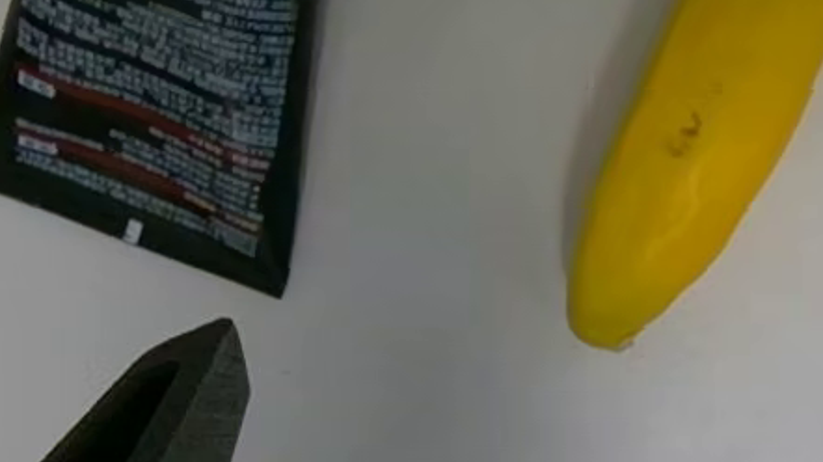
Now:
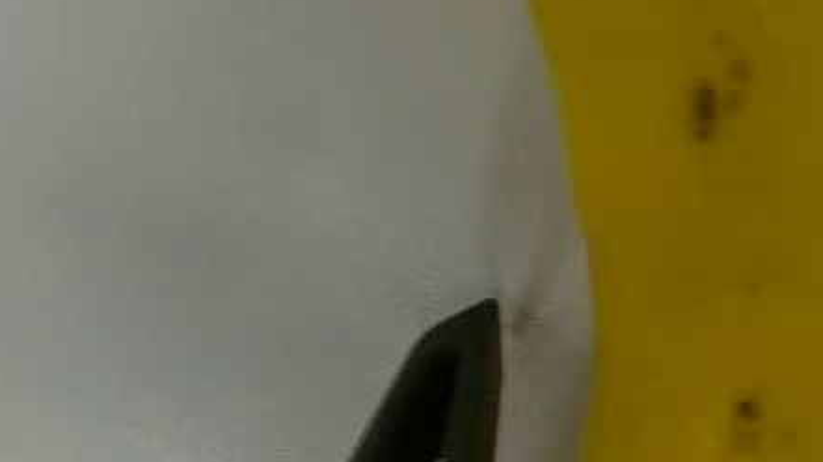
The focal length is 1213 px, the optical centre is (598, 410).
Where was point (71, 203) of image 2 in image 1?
out of view
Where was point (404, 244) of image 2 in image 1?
out of view
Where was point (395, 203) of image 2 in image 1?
out of view
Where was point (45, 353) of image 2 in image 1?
out of view
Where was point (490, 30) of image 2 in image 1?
out of view
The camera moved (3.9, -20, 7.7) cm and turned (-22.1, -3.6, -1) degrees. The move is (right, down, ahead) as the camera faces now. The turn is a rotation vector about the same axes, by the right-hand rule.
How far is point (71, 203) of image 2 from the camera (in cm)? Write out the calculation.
Same point in image 1: out of view, so can't triangulate
Estimated depth ≈ 11.5 cm
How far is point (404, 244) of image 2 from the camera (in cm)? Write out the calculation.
Same point in image 1: out of view, so can't triangulate
Estimated depth ≈ 11.5 cm
